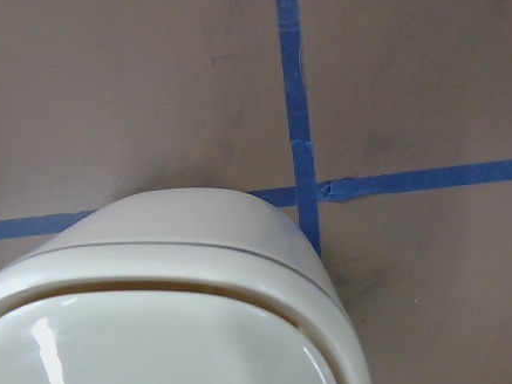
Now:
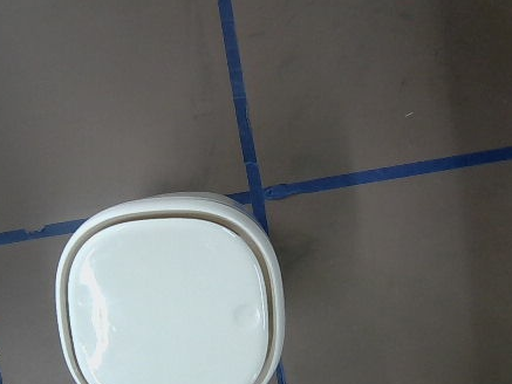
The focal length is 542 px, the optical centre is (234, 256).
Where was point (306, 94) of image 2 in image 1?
[402, 29]
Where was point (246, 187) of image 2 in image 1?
[291, 181]
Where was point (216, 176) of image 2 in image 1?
[243, 160]
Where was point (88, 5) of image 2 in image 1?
out of view
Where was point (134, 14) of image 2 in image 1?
out of view
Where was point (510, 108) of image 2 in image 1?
out of view
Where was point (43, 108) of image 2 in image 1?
out of view
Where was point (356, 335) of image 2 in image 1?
out of view
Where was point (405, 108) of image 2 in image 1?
out of view
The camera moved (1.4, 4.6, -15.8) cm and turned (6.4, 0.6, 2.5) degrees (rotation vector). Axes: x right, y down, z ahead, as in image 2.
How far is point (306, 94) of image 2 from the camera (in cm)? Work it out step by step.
Same point in image 1: (402, 29)
Lens distortion: small
Corrected for the turn = (402, 29) rotated by (-6.4, -0.6, -2.5) degrees = (381, 91)
Disparity in x = 381 − 306 = 75 px
Pixels from centre = 381 − 234 = 147 px
Depth = (focal length × move right − pixels from centre × move ahead) / disparity = (542 × 1.4 − 147 × (-15.8)) / 75 = (758.8 − (-2322.6)) / 75 = 3081.4 / 75 = 41.1 cm
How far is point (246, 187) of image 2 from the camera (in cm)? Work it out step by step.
Same point in image 1: (291, 181)
Lens distortion: small
Corrected for the turn = (291, 181) rotated by (-6.4, -0.6, -2.5) degrees = (283, 240)
Disparity in y = 240 − 187 = 53 px
Pixels from centre = 240 − 256 = -16 px
Depth = (focal length × move down − pixels from centre × move ahead) / disparity = (542 × 4.6 − (-16) × (-15.8)) / 53 = (2493.2 − 252.8) / 53 = 2240.4 / 53 = 42.3 cm
